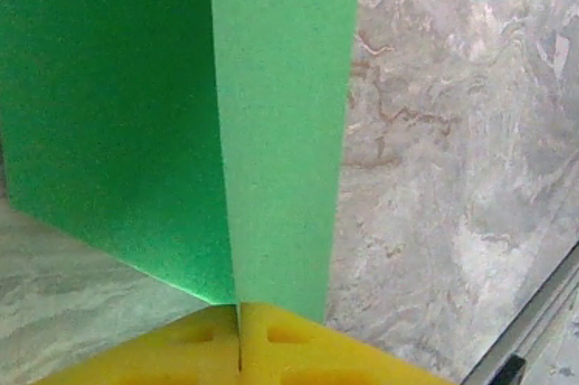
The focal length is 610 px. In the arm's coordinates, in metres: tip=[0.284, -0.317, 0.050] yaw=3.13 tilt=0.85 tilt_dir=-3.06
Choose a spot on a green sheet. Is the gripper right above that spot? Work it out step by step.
Green sheet: pixel (169, 13)
Spot straight below the gripper: (98, 253)
Offset right in the image ≈ -0.008 m, ignoring height (the point only appears right of the landing spot because of the viewpoint)
Offset up in the image ≈ 0.052 m
Image right, in the arm's axes = (cos(yaw), sin(yaw)) = (cos(3.13), sin(3.13)) = (-1.000, 0.012)
Image up, in the arm's axes = (-sin(yaw), cos(yaw)) = (-0.012, -1.000)
Move = offset right × image right + offset up × image up = -0.008 × (-1.000, 0.012) + 0.052 × (-0.012, -1.000) = (0.007, -0.052) m
Goal = tip + move = (0.284, -0.317) + (0.007, -0.052) = (0.291, -0.369) m
Length of the move = √(0.007² + (-0.052)²) = 0.052 m
Lined up (within 0.02 m)? 0.052 ≥ 0.02, so no
